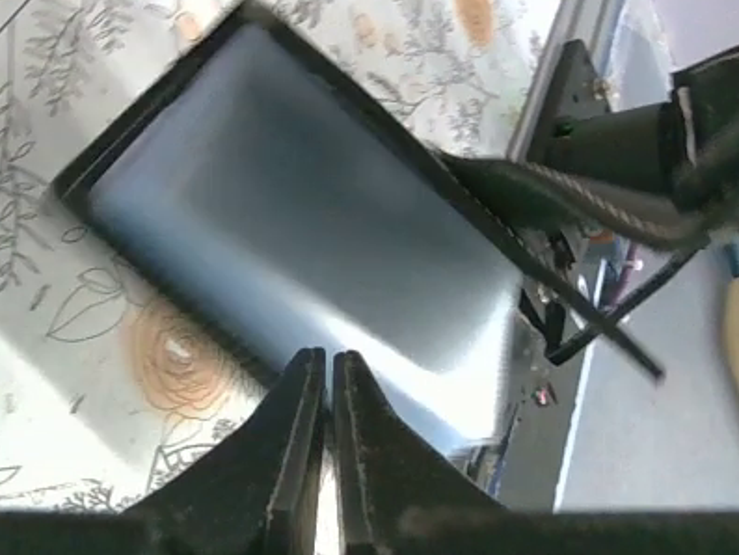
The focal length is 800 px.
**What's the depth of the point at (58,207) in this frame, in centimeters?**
approximately 19.9 centimeters

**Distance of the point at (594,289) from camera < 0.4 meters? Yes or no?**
no

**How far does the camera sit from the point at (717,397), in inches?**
approximately 28.0 inches

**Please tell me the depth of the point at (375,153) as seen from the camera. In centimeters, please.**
approximately 20.8 centimeters

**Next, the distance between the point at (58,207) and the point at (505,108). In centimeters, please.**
approximately 28.2 centimeters

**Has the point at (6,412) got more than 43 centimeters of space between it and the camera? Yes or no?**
no

